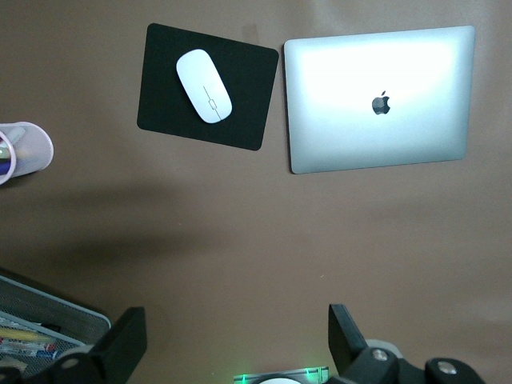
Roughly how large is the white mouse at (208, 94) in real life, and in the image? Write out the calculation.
Physical span: about 11.0 cm
Endpoints: (187, 52), (221, 120)
Span in the image = sqrt((221 - 187)^2 + (120 - 52)^2) = 76 px
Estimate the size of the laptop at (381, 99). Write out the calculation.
Physical span: about 30.1 cm
Endpoints: (287, 107), (469, 93)
Span in the image = sqrt((469 - 287)^2 + (107 - 93)^2) = 183 px
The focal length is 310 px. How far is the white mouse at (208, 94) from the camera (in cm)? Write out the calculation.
Depth = focal length * physical span / span in the image = 310 * 11.0 / 76 = 44.9 cm
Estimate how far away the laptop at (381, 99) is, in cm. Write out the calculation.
Depth = focal length * physical span / span in the image = 310 * 30.1 / 183 = 51.0 cm
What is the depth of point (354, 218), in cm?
55.6
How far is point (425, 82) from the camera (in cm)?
49.6
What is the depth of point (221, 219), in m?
0.55
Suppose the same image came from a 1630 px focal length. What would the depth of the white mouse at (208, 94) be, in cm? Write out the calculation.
Depth = focal length * physical span / span in the image = 1630 * 11.0 / 76 = 235.9 cm
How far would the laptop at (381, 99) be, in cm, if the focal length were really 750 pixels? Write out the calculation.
Depth = focal length * physical span / span in the image = 750 * 30.1 / 183 = 123.4 cm
